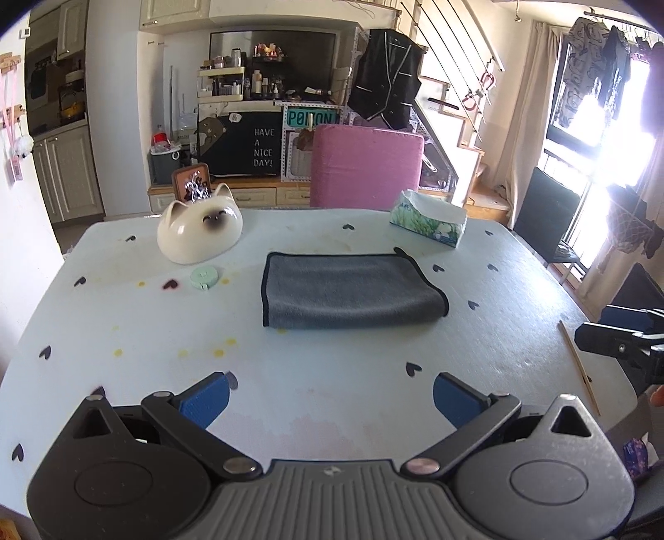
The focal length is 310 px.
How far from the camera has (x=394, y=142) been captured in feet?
5.81

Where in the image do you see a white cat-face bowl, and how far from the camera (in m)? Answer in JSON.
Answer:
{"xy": [199, 229], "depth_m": 0.496}

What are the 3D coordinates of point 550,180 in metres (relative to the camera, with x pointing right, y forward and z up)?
(1.237, 1.321, 0.687)

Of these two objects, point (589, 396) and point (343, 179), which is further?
point (343, 179)

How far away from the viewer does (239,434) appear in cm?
31.7

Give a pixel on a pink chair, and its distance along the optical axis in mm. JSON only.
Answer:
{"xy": [367, 165], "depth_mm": 1818}

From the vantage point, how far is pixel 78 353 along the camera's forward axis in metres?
0.35

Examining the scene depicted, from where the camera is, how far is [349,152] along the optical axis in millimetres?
1743

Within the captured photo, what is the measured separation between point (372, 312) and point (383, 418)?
16.3 cm

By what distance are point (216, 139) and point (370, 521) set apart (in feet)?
7.43

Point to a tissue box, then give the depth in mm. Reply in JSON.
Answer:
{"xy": [429, 222], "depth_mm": 661}

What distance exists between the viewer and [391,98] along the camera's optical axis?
167.3cm

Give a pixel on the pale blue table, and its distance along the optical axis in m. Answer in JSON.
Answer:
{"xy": [332, 374], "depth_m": 0.395}

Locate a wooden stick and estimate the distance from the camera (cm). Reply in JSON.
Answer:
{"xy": [579, 365], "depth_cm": 43.8}

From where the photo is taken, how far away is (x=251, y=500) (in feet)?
0.16

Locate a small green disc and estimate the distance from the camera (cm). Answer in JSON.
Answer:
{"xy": [205, 277], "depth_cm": 49.1}

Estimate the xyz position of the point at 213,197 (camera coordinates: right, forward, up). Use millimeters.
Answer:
(-217, 519, 193)

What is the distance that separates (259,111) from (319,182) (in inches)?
25.73

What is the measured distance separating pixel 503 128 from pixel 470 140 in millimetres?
788

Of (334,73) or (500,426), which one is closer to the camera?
(500,426)

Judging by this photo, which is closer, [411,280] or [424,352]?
[424,352]

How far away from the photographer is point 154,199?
190.6 cm

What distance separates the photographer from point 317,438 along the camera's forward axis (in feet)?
1.07
